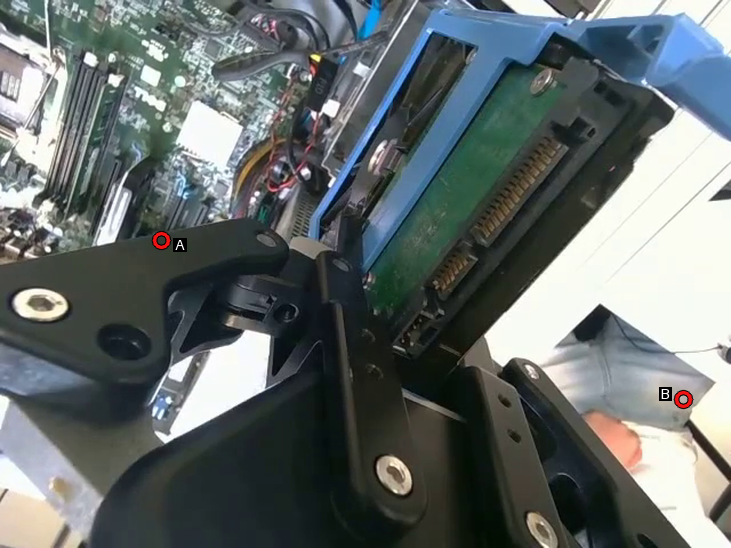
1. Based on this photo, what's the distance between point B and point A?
around 97.3 cm
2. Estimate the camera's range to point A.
around 9.0 cm
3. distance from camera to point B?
around 80.5 cm
